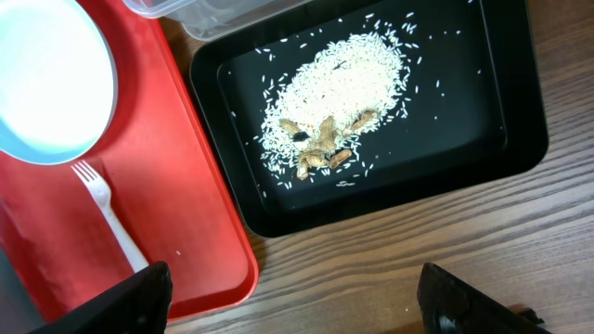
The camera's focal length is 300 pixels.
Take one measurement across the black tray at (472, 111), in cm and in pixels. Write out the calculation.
True span ≈ 27.6 cm
Opposite edges: (211, 141), (535, 55)
Apparent span = √((535 - 211)² + (141 - 55)²) = 335 px
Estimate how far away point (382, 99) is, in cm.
28.2
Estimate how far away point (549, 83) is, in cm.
26.7
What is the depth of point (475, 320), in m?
0.066
